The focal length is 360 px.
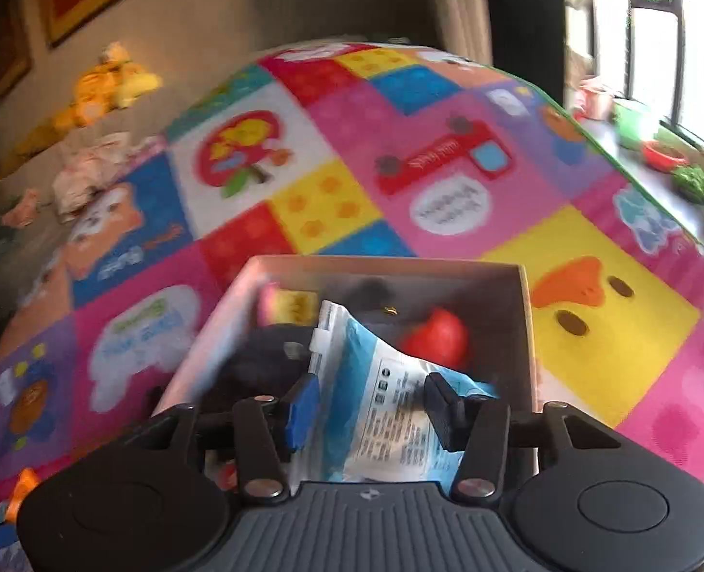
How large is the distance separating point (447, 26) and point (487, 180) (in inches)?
23.75

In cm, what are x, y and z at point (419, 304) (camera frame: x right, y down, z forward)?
(4.8, 1.3, 25.3)

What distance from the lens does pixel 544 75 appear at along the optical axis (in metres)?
0.80

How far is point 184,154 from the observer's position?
1.490 feet

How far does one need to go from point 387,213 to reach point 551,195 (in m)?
0.19

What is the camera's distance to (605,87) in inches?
85.97

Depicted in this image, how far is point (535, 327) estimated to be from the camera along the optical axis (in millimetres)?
254

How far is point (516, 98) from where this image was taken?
15.48 inches

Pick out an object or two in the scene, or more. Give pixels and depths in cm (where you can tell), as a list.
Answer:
- open cardboard box (525, 319): 18.0 cm
- red ball (435, 338)
- orange toy (22, 493)

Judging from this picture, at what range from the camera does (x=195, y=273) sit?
14.83 inches

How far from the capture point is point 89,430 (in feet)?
0.80

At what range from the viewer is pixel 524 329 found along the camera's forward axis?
176 mm

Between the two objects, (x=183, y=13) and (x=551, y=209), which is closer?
(x=551, y=209)

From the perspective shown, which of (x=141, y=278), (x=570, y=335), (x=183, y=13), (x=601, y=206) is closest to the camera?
(x=570, y=335)

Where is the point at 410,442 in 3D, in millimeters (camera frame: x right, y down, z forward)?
(21, 57, 122)

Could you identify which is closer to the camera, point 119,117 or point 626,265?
point 626,265

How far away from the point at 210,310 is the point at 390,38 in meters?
1.00

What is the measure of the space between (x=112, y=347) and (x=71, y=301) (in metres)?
0.12
